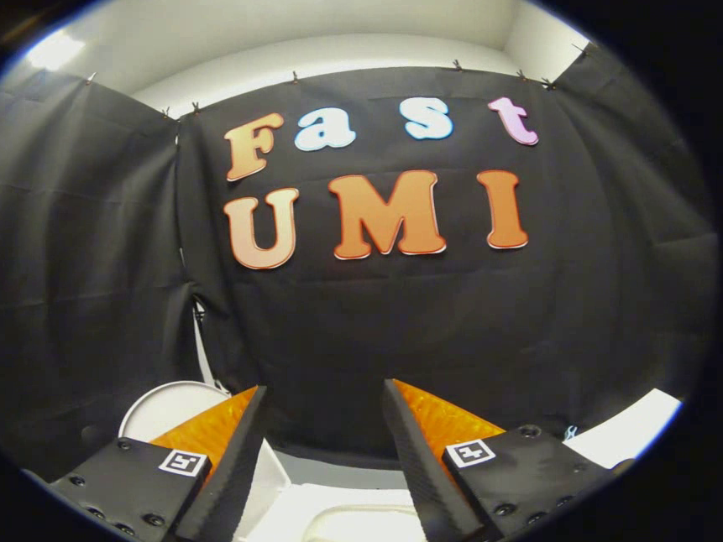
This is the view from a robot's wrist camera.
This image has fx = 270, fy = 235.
The camera sees the black cloth wall located at (x=364, y=318) at a depth of 1.00 m.
The camera sees the surface at (x=416, y=237) at a depth of 0.94 m.
The camera sees the surface at (x=430, y=161) at a depth of 0.95 m.
The camera sees the surface at (x=390, y=208) at a depth of 0.96 m.
The camera sees the surface at (x=525, y=142) at a depth of 0.89 m.
The camera sees the surface at (x=531, y=139) at a depth of 0.88 m.
A string stretched from the black cloth wall located at (x=364, y=318) to the surface at (x=335, y=140) would measure 0.83 m.
